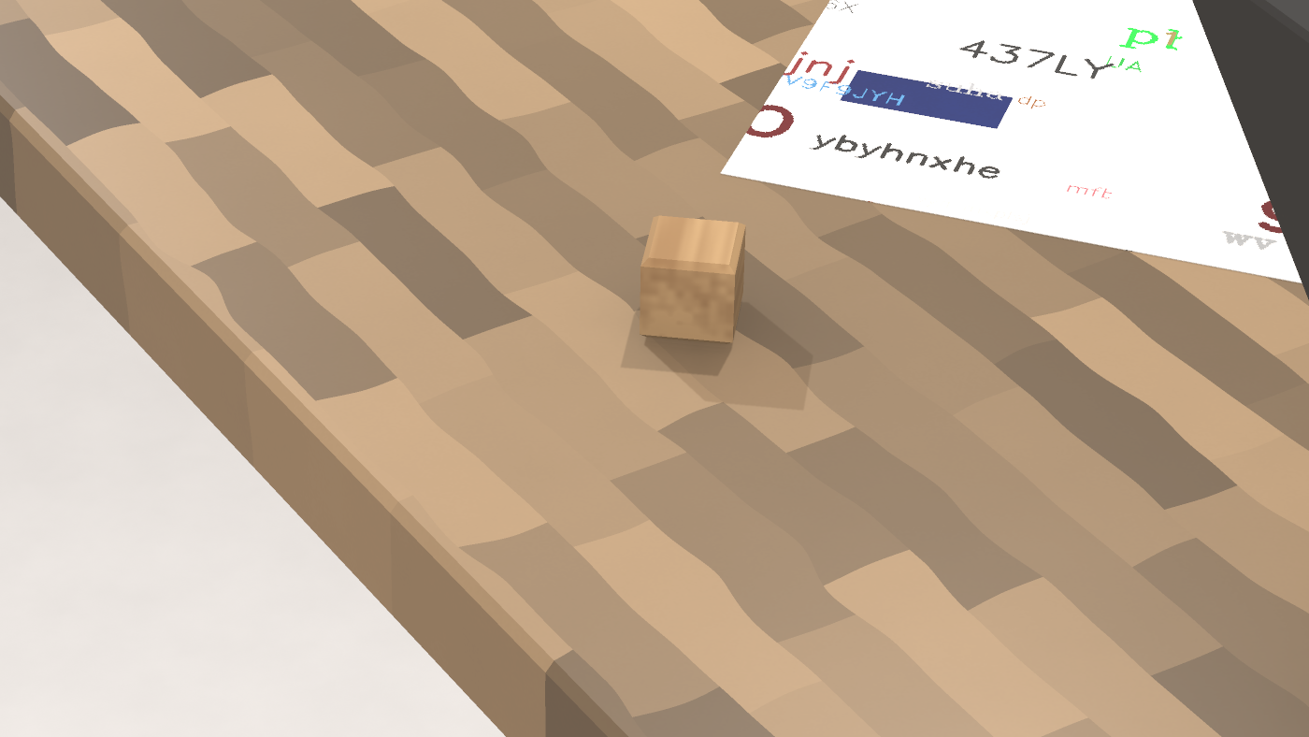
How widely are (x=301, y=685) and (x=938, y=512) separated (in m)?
1.363

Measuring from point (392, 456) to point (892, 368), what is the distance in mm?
109

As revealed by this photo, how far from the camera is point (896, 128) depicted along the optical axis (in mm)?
852

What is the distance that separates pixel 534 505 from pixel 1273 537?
0.147m

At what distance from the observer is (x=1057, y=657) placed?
0.689m

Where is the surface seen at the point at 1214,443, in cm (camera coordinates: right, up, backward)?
(11.5, -1.5, -74.8)

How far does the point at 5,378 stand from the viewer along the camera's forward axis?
230.7cm

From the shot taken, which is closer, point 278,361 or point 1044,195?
point 278,361

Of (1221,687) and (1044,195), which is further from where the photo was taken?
(1044,195)

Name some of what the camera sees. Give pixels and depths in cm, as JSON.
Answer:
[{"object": "block", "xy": [692, 280], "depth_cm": 76.6}]

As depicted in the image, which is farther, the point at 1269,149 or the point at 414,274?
the point at 414,274

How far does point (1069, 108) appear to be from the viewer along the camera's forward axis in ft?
2.826

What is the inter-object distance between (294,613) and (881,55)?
1.277 meters

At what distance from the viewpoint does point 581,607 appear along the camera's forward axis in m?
0.699

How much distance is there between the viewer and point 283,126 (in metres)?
0.848

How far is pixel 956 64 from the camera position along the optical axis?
2.882ft

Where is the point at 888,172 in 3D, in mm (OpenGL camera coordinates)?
(54, 45, -836)

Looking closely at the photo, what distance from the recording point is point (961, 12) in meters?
0.900
